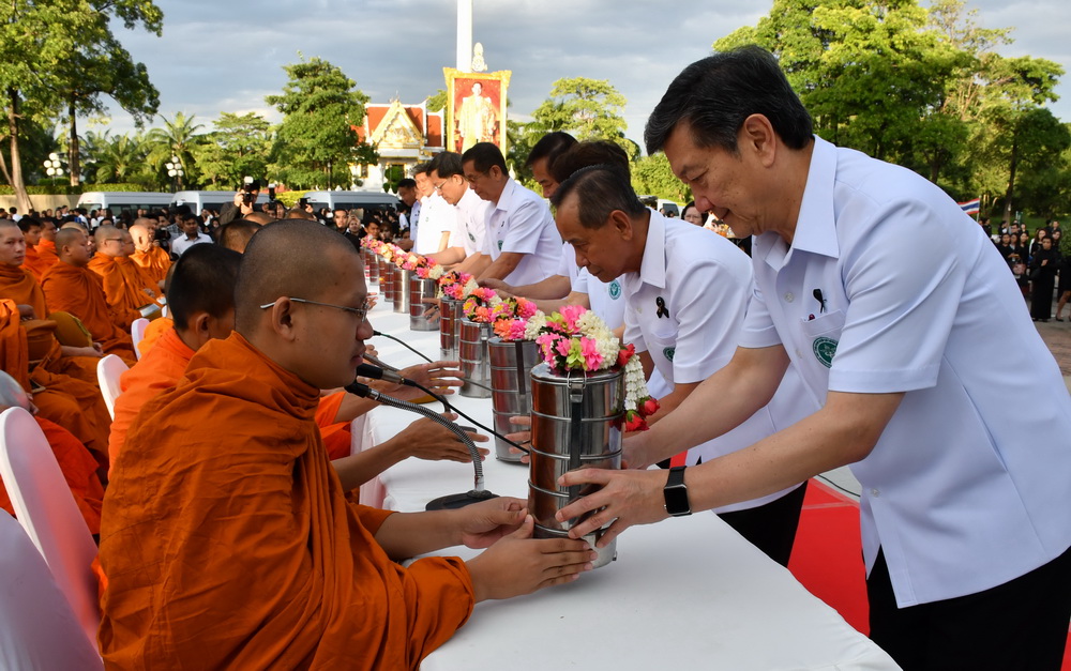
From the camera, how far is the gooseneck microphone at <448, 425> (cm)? 191.4 cm
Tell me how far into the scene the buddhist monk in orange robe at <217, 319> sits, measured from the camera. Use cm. 235.5 cm
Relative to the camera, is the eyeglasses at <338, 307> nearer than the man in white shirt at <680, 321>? yes
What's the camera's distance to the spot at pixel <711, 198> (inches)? 65.1 in
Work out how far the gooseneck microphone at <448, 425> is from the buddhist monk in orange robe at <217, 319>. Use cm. 72.7 cm
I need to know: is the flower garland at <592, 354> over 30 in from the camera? yes
